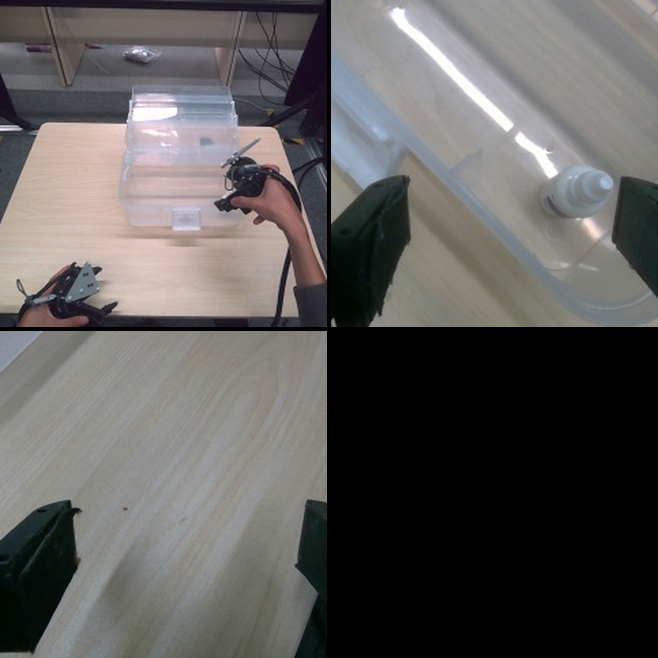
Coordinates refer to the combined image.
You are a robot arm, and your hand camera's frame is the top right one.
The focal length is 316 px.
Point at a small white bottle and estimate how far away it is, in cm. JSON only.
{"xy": [576, 191], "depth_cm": 16.4}
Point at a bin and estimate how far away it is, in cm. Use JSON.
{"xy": [553, 93], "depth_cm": 24.1}
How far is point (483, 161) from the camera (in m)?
0.233
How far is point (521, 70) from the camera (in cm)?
24.3
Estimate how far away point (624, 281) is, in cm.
22.2
